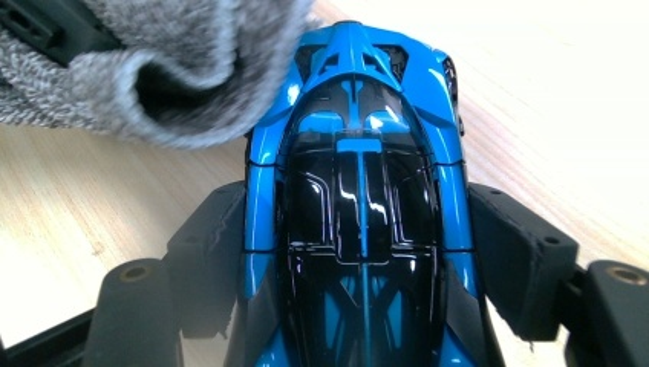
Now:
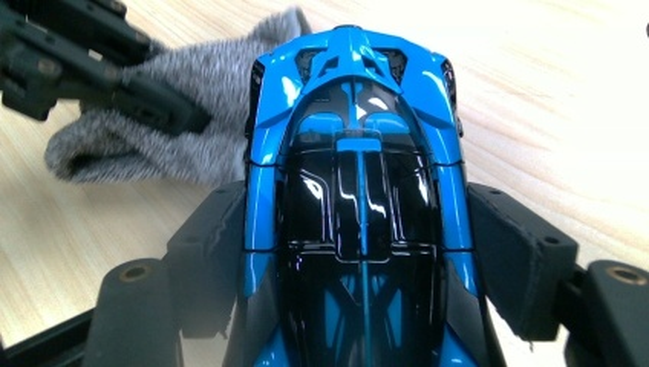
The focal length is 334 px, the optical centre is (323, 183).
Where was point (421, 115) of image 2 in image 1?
moved
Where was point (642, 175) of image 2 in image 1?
out of view
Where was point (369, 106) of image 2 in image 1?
moved
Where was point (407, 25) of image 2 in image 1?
out of view
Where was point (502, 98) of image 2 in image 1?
[549, 48]
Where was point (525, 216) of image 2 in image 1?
on the gripper
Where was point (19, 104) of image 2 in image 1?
out of view
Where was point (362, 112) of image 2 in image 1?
moved
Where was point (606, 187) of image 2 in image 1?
out of view
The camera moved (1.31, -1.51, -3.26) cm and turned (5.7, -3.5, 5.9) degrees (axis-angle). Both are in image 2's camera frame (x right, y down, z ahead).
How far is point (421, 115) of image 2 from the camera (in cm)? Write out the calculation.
Same point in image 1: it moved, so can't triangulate
Depth ≈ 8.9 cm
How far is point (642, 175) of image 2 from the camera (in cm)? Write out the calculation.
Same point in image 1: out of view, so can't triangulate
Depth ≈ 18.5 cm
